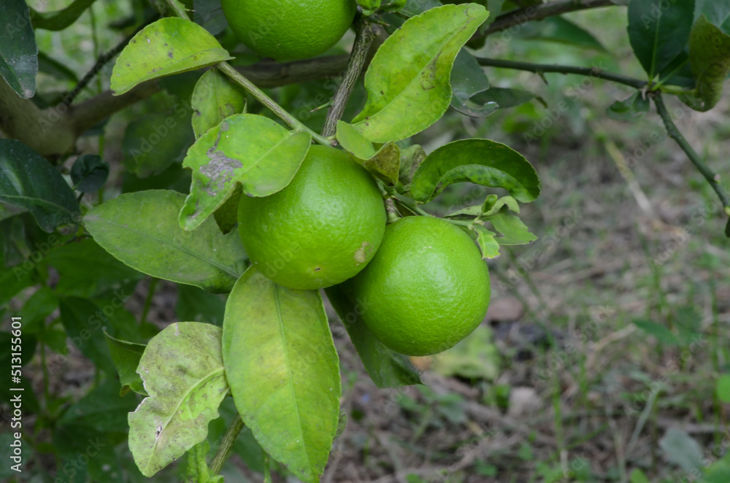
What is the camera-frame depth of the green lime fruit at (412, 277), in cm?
53.8
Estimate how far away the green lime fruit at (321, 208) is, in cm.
51.7
